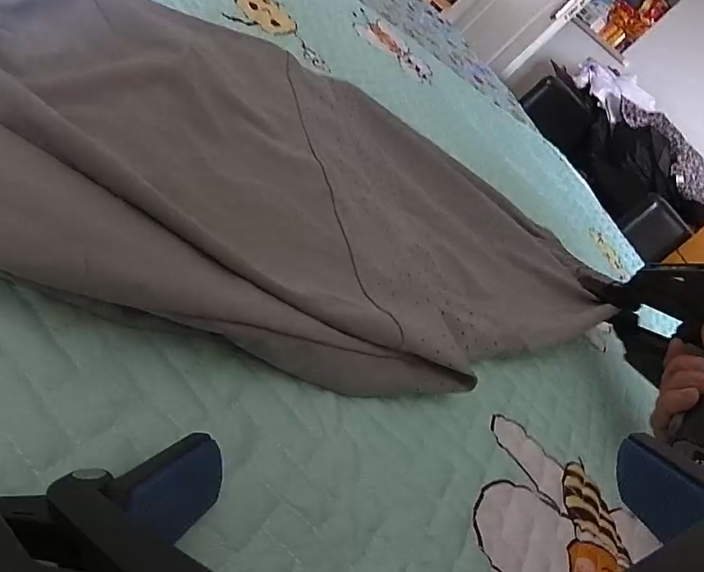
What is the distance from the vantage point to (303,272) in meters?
0.240

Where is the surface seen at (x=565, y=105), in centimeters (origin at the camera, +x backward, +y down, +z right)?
(-189.5, -60.8, 70.2)

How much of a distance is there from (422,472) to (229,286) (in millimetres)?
100

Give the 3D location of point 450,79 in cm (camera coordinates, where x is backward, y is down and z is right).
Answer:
(-89.8, -31.9, 14.7)

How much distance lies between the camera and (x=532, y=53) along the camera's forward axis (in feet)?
8.622

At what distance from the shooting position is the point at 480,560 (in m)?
0.208

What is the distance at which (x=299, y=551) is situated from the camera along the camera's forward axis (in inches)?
6.41

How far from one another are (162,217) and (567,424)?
25.9 centimetres

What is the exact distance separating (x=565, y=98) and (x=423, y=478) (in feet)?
6.347

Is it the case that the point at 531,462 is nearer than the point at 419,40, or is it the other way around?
the point at 531,462

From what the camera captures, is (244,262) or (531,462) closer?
(244,262)

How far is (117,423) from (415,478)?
11.4 cm

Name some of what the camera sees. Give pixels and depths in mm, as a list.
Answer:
- bed (3, 423): 128 mm

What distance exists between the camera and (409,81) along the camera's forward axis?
0.682 meters

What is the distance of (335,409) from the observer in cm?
21.6

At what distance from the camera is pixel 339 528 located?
0.178m

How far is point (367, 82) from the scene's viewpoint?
0.558 m

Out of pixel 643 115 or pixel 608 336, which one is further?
pixel 643 115
